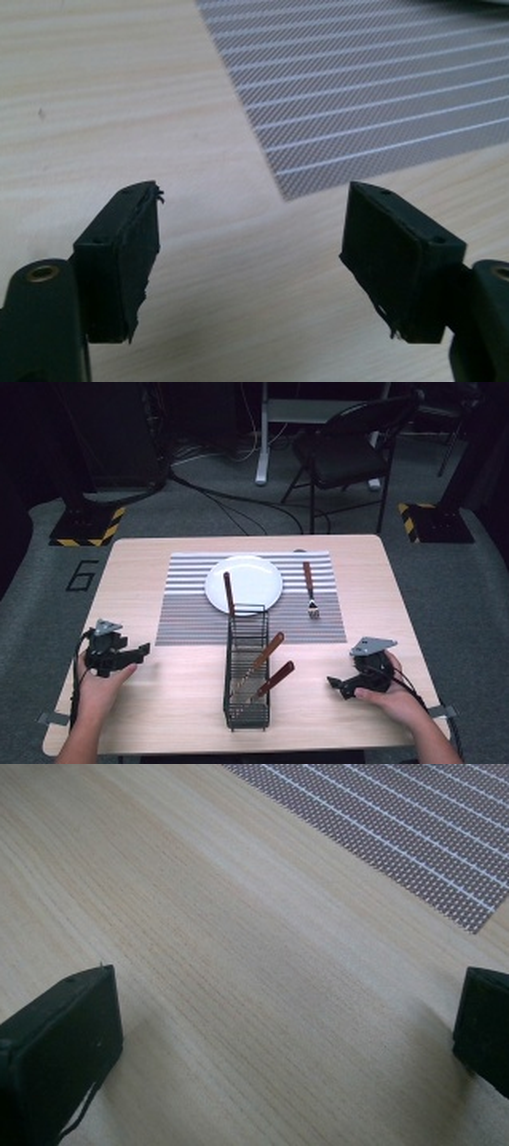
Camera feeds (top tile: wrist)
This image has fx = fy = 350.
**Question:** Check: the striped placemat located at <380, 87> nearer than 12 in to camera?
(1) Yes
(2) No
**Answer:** (1) Yes

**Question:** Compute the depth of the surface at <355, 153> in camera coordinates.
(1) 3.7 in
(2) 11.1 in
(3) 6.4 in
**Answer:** (3) 6.4 in

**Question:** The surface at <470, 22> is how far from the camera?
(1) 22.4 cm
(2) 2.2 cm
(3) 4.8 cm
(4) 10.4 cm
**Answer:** (1) 22.4 cm

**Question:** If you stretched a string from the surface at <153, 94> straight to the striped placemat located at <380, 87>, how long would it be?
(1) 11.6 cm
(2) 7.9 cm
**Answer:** (1) 11.6 cm

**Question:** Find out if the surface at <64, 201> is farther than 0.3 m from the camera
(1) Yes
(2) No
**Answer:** (2) No

